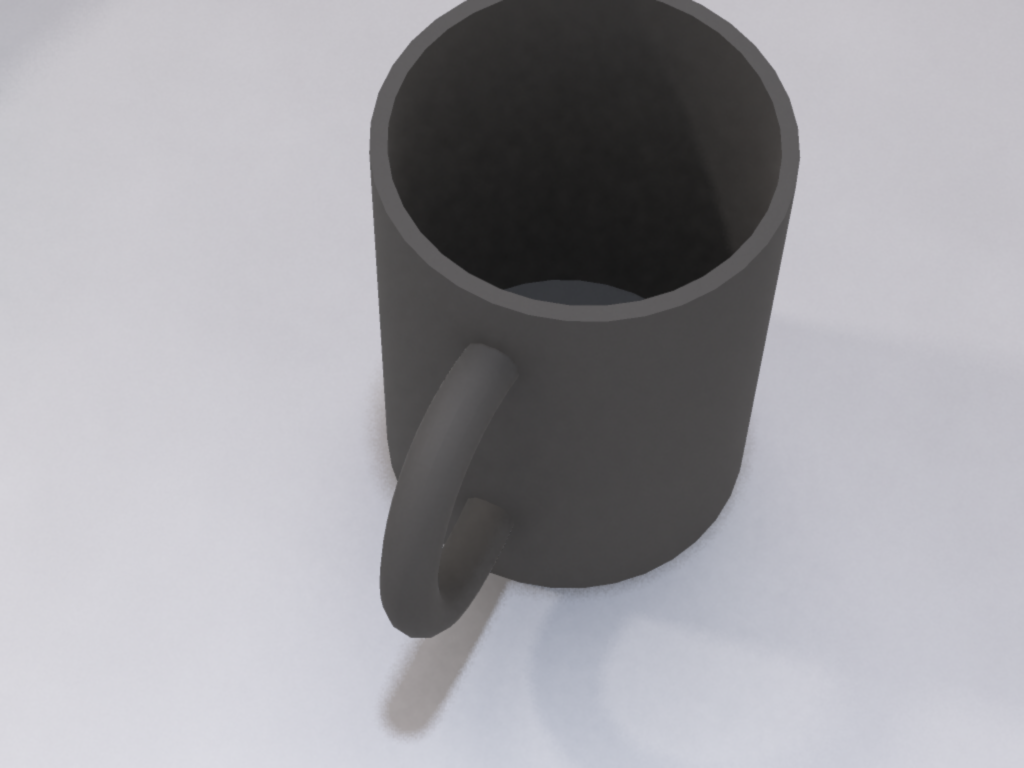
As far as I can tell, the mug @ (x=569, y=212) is 473 mm from the camera.
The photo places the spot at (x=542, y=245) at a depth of 482 mm.
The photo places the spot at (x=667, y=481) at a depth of 434 mm.
